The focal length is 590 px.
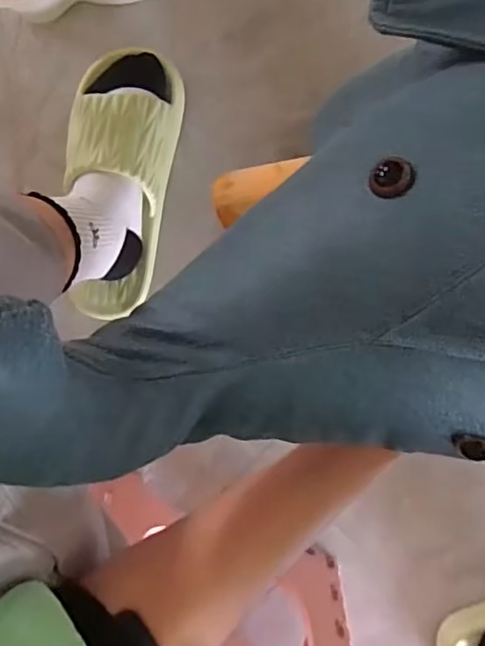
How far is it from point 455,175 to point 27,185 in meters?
0.464

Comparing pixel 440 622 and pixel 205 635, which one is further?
pixel 440 622

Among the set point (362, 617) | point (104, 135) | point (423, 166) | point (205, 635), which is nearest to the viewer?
point (423, 166)

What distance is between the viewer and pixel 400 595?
677 mm

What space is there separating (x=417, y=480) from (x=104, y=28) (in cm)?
53.6

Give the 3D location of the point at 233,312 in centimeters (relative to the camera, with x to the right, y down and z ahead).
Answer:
(-0.4, -0.5, 20.0)

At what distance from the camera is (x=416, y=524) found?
651 millimetres

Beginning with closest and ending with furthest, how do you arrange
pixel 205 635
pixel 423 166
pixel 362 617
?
pixel 423 166 < pixel 205 635 < pixel 362 617

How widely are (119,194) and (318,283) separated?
316mm

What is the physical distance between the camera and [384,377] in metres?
0.192

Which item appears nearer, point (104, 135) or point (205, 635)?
point (205, 635)

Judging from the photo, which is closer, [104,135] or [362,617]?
[104,135]

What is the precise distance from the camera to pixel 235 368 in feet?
0.637

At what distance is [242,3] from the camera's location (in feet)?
1.743

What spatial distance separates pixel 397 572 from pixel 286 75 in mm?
519

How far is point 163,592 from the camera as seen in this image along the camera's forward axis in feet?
0.856

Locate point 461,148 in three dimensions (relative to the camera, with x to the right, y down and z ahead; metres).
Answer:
(0.065, -0.054, 0.180)

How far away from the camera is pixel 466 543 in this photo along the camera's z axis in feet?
2.170

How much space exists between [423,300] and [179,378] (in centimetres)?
7.7

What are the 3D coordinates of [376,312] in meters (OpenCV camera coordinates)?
(0.039, -0.005, 0.186)

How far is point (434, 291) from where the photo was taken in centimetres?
18.0

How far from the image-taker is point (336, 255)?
0.624ft

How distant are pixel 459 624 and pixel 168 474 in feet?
1.080
